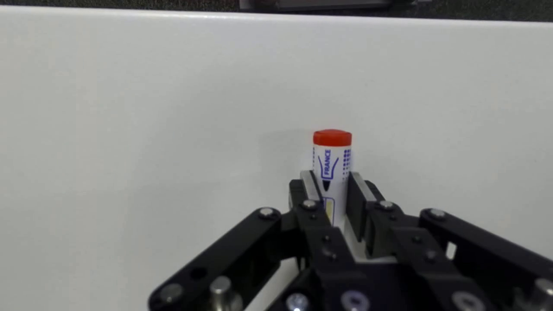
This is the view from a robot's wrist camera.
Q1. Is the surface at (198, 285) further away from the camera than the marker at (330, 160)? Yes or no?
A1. no

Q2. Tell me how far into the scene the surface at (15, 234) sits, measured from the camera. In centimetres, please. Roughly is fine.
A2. Looks like 18cm.

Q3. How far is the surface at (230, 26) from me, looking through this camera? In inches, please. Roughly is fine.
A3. Roughly 6in from the viewpoint.

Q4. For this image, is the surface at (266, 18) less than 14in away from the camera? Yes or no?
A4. yes

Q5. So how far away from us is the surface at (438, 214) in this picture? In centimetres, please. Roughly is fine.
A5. The surface at (438, 214) sits about 12cm away.

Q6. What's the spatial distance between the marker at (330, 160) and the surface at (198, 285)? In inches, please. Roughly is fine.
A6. roughly 4in

